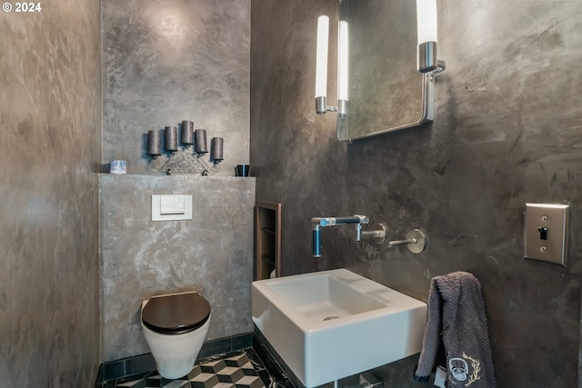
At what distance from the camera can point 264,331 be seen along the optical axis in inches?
41.4

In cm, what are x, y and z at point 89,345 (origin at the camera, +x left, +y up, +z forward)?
(117, -88, 172)

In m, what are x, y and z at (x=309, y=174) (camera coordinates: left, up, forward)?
(-0.11, 0.11, 1.70)

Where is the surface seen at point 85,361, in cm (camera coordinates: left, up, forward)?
(111, -90, 160)

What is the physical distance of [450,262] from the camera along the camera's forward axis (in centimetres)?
92

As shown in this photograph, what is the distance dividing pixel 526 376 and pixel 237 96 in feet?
8.60

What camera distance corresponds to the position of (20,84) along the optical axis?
0.87 metres

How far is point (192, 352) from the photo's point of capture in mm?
1804

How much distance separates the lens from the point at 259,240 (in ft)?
8.01

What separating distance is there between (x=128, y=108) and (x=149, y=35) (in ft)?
2.04

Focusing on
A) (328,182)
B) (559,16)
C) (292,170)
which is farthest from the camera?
(292,170)

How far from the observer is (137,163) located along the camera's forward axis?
2402 millimetres

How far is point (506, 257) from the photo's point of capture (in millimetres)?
771

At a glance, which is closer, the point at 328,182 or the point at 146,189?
the point at 328,182

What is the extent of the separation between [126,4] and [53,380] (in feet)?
8.31

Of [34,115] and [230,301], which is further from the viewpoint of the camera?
[230,301]

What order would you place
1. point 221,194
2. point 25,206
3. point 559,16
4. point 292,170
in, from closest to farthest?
point 559,16 < point 25,206 < point 292,170 < point 221,194

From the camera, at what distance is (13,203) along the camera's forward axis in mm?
824

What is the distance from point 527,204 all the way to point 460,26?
21.9 inches

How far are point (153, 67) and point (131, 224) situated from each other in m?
1.29

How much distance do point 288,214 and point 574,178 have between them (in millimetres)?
1474

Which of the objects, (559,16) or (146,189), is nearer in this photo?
(559,16)

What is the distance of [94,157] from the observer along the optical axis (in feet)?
6.39
